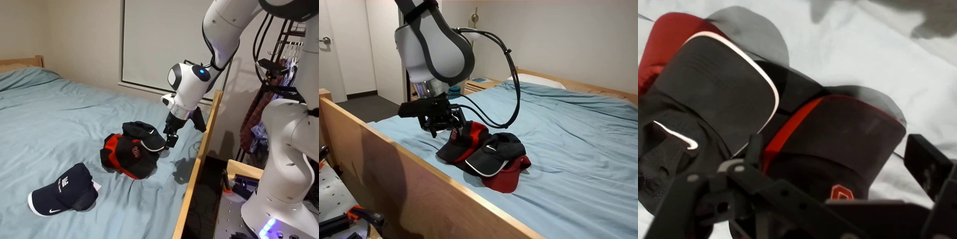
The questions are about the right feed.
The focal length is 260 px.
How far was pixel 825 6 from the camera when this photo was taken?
0.840 feet

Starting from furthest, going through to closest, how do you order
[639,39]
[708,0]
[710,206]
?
[639,39]
[708,0]
[710,206]

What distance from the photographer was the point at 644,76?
0.981 ft

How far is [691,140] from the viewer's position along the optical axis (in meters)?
0.257

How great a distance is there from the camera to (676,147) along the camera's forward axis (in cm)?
30.1

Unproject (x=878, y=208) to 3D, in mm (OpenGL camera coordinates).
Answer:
(29, -32, -96)

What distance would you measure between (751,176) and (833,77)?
0.678ft

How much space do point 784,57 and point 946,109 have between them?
18.0 centimetres

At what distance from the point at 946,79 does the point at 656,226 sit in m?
0.274

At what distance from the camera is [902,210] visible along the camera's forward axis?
0.094m

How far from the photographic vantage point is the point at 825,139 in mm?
259

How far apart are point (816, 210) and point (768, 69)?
239 millimetres

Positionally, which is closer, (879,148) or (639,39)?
(879,148)

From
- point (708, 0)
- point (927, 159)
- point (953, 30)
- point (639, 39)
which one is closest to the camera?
point (927, 159)

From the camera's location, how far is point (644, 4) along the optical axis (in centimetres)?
30.9

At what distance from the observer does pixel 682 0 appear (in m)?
0.293

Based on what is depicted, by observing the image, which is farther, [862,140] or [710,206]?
[862,140]

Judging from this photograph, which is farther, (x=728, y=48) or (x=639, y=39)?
(x=639, y=39)

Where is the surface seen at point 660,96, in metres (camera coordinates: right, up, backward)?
(-0.135, 0.023, -0.254)

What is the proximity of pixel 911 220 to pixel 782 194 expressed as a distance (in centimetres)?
4.4

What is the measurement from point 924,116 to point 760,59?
19.4 centimetres

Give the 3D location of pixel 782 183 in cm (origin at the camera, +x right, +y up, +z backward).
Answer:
(-0.6, -2.4, -9.7)

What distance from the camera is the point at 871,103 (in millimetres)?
300
